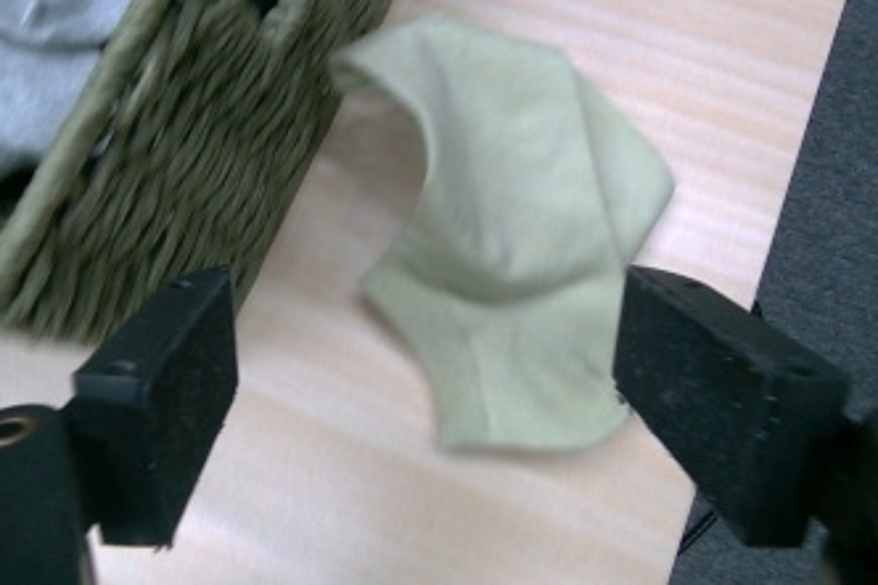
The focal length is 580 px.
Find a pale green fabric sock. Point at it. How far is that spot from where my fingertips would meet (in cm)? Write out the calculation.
Where the fingertips would meet: pixel (422, 300), depth ≈ 11.2 cm
Pale green fabric sock: pixel (495, 279), depth ≈ 20.3 cm
Ahead = object depth − fingertip depth = 20.3 − 11.2 = 9.1 cm
Right of the fingertips ≈ 3.3 cm
Down from the fingertips ≈ -0.2 cm
Distance = √(ahead² + right² + down²) = √(9.1² + 3.3² + (-0.2)²) = 9.7 cm
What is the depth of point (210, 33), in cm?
12.8
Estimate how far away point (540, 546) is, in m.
0.191
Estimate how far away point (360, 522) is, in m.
0.198
